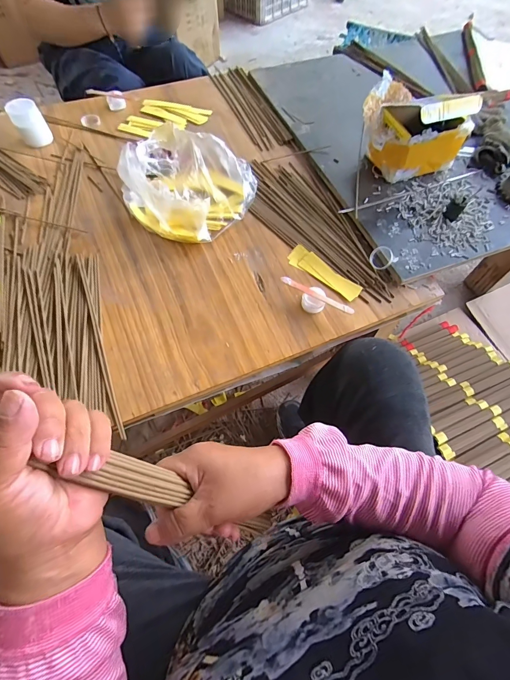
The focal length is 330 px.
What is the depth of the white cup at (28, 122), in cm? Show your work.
Endpoints: (14, 99), (44, 147)
Actual span ≈ 11.3 cm
Span in the image = sqrt((44 - 14)^2 + (147 - 99)^2) = 57 px
Distance from the camera = focal length * actual span / span in the image = 330 * 11.3 / 57 = 65.4 cm
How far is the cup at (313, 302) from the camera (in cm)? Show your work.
Endpoints: (313, 286), (313, 314)
Actual span ≈ 4.4 cm
Span in the image = 314 - 286 = 28 px
Distance from the camera = focal length * actual span / span in the image = 330 * 4.4 / 28 = 51.9 cm
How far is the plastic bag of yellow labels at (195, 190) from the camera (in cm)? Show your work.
Endpoints: (120, 181), (257, 181)
Actual span ≈ 24.1 cm
Span in the image = 257 - 120 = 137 px
Distance from the camera = focal length * actual span / span in the image = 330 * 24.1 / 137 = 58.1 cm
